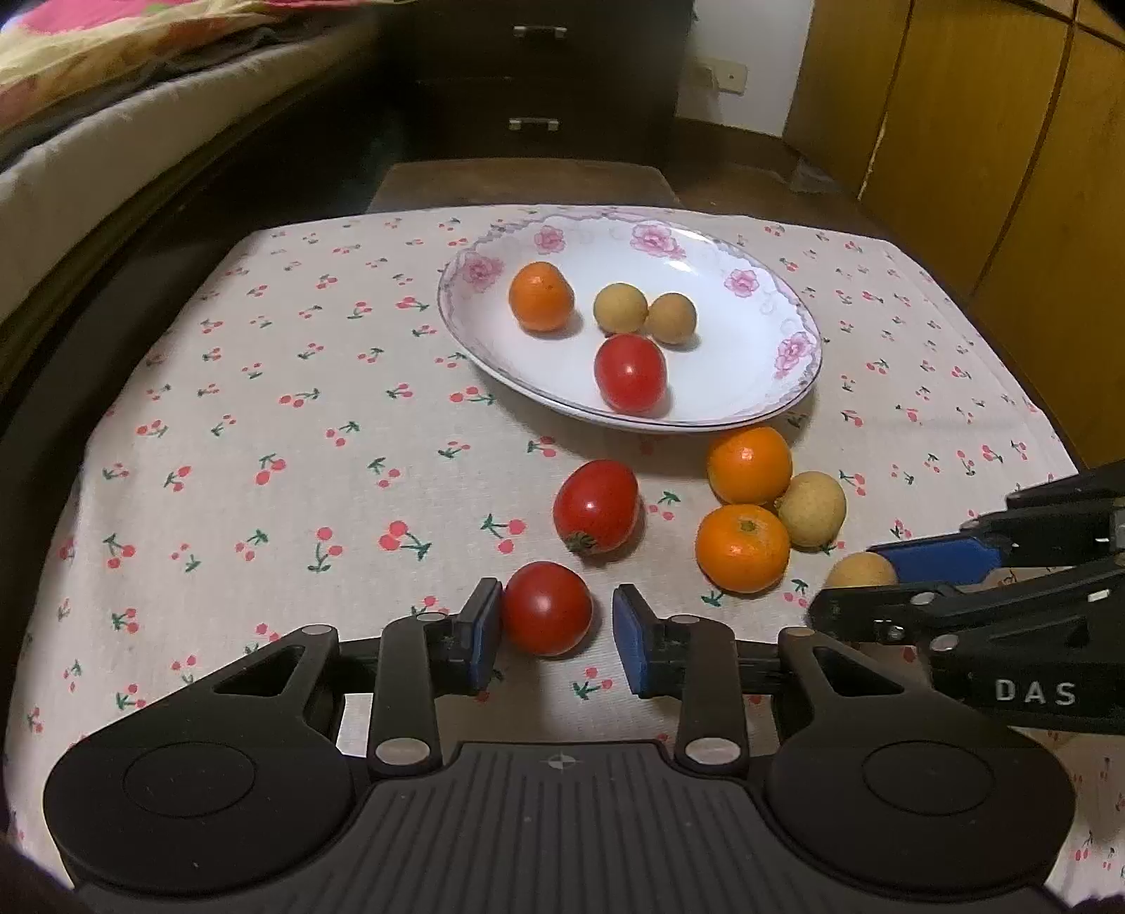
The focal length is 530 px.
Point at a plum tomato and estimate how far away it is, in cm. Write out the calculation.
Location: (596, 508)
Edges: (596, 460), (596, 557)
Size in pixels = 557 - 460 = 97 px
Actual size ≈ 3.4 cm
Distance = focal length · actual size / size in pixels = 530 · 3.4 / 97 = 18.6 cm
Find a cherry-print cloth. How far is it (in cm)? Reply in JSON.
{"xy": [282, 394], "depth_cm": 22.2}
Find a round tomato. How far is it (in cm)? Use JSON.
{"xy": [545, 609], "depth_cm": 14.5}
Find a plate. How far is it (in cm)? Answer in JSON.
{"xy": [767, 380], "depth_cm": 23.4}
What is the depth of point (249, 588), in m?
0.163
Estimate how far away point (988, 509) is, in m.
0.215
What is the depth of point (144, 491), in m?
0.177
